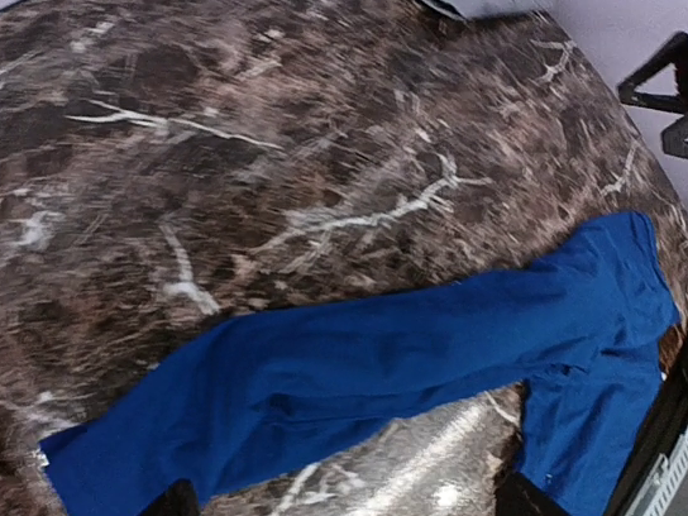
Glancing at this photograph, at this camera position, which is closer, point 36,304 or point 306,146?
point 36,304

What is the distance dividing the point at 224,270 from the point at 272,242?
0.129 feet

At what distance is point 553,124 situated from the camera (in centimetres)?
44.8

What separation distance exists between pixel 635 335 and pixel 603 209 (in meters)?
0.165

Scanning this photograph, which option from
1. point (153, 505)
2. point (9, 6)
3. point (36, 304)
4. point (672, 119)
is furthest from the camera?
point (672, 119)

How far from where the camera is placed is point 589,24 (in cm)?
56.3

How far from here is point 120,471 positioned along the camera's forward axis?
195 millimetres

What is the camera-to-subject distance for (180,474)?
20.8 centimetres

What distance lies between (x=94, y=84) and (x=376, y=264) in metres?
0.268

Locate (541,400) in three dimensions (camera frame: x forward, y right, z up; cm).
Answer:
(32.9, 16.8, -11.9)

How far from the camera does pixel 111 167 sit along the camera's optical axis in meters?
0.277

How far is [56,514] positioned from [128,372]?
111 millimetres

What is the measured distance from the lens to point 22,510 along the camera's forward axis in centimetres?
19.1

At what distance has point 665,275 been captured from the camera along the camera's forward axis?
0.452 m

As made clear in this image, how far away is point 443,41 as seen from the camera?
428 mm

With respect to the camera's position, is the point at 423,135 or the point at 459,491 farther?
the point at 423,135

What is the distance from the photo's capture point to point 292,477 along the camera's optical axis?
0.257m

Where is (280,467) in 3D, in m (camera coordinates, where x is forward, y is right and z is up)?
(0.250, -0.040, -0.131)

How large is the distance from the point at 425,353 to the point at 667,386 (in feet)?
1.212

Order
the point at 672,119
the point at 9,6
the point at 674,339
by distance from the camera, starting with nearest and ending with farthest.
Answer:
the point at 9,6
the point at 674,339
the point at 672,119

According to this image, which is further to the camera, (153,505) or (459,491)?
(459,491)

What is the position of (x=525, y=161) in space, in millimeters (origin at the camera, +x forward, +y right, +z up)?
(410, 185, 99)

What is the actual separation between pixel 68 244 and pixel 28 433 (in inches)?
5.06
